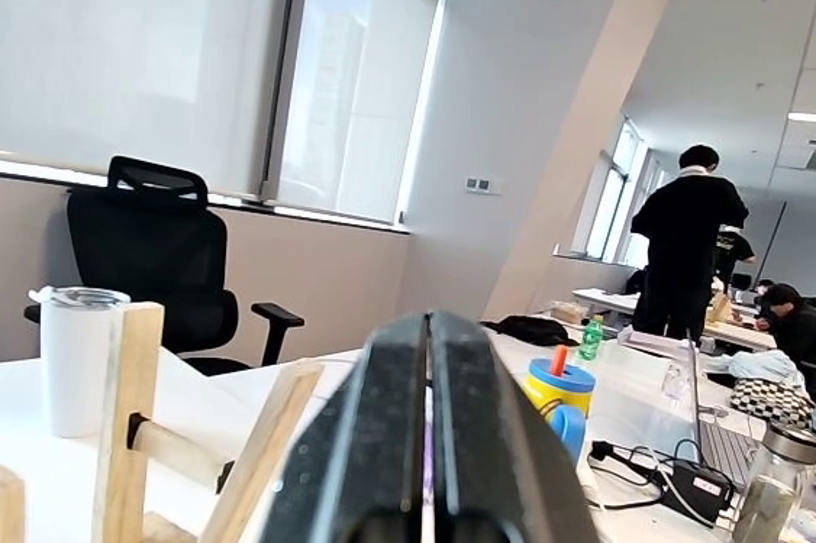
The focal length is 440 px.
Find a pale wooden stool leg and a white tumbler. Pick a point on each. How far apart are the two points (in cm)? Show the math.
Pale wooden stool leg: at (296, 382), depth ≈ 23.0 cm
White tumbler: at (80, 317), depth ≈ 49.8 cm
Offset in the image plane ≈ 32.0 cm
Depth offset = 49.8 − 23.0 = 26.8 cm
Distance = √(offset in the image plane² + depth offset²) = √(32.0² + 26.8²) = 41.7 cm
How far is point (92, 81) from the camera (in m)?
1.40
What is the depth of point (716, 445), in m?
0.93
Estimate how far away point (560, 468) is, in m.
0.06
